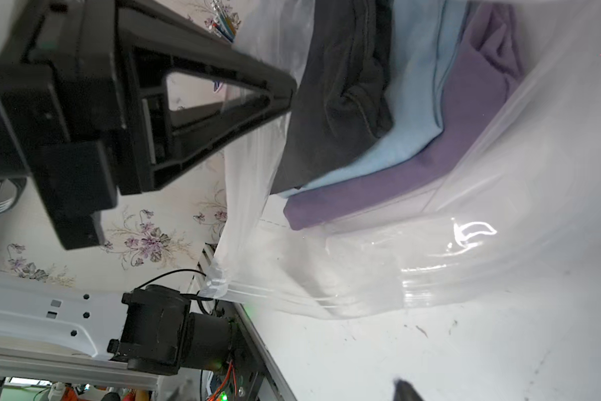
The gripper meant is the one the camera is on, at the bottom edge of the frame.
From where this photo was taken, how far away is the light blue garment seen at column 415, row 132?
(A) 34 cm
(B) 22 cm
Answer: B
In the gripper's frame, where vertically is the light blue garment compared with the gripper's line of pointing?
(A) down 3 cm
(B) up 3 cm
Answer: B
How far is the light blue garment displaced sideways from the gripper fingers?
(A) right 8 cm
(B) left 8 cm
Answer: A
